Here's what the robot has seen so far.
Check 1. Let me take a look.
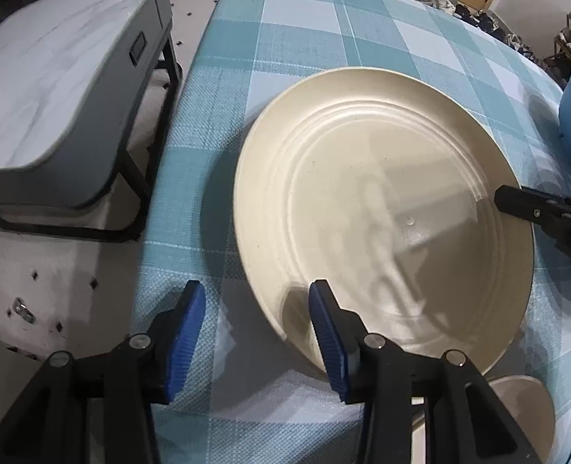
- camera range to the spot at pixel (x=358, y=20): 22.7 cm
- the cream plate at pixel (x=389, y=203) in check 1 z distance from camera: 15.7 cm
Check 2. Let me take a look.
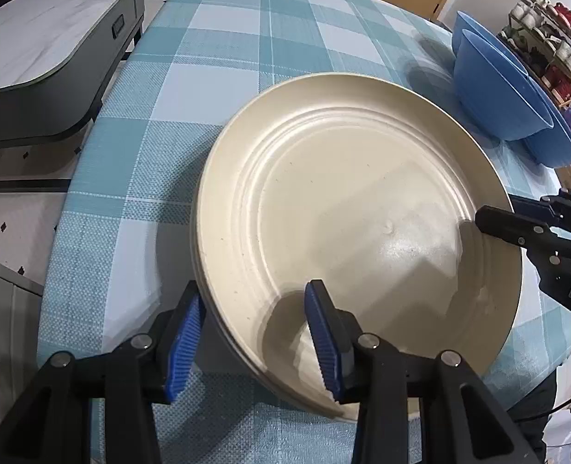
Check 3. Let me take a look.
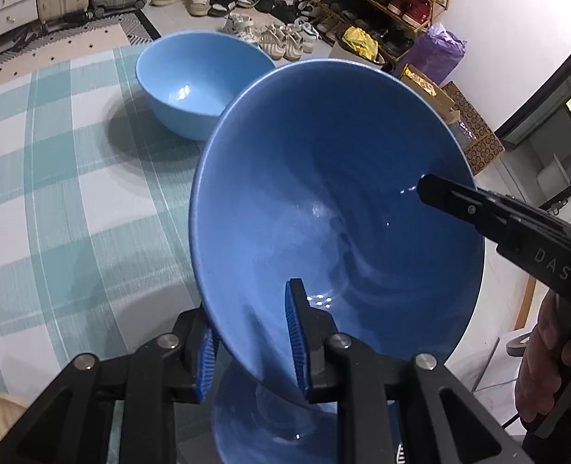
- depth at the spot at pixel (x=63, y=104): 27.0 cm
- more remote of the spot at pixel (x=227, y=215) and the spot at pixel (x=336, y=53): The spot at pixel (x=336, y=53)
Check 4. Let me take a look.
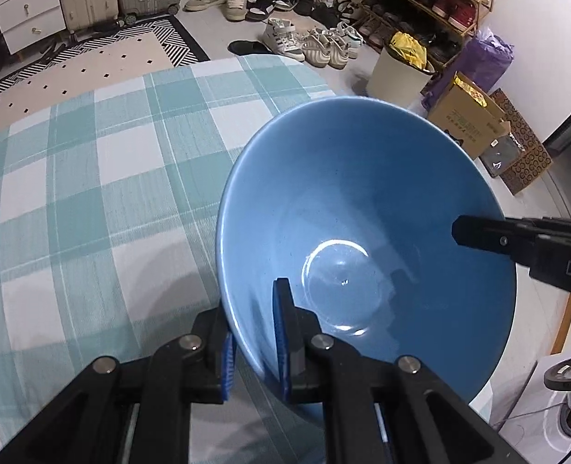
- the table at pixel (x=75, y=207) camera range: 24.2 cm
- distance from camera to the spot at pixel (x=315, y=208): 18.7 cm
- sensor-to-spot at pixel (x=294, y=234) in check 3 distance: 17.2 cm
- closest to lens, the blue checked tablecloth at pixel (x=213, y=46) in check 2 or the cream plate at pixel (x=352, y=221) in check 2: The cream plate
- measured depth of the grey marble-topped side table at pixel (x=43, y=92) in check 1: 25.3 cm
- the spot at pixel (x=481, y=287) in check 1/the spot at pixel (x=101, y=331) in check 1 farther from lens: The spot at pixel (x=101, y=331) in check 1
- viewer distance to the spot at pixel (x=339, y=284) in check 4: 19.3 cm
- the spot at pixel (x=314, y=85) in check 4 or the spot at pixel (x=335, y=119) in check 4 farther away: The spot at pixel (x=314, y=85) in check 4
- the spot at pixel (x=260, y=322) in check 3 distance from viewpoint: 12.7 cm
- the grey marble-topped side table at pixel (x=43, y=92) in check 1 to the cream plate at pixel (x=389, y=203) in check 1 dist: 44.8 cm
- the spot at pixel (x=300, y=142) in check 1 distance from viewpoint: 15.6 cm
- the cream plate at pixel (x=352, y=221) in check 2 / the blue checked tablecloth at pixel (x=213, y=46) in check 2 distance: 20.4 cm
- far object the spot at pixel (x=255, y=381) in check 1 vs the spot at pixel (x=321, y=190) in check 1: The spot at pixel (x=321, y=190) in check 1
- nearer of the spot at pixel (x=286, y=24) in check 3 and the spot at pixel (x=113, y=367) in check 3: The spot at pixel (x=113, y=367) in check 3
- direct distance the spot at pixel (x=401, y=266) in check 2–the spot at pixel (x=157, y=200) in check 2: 14.0 cm
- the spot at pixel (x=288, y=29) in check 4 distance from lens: 101.9 cm
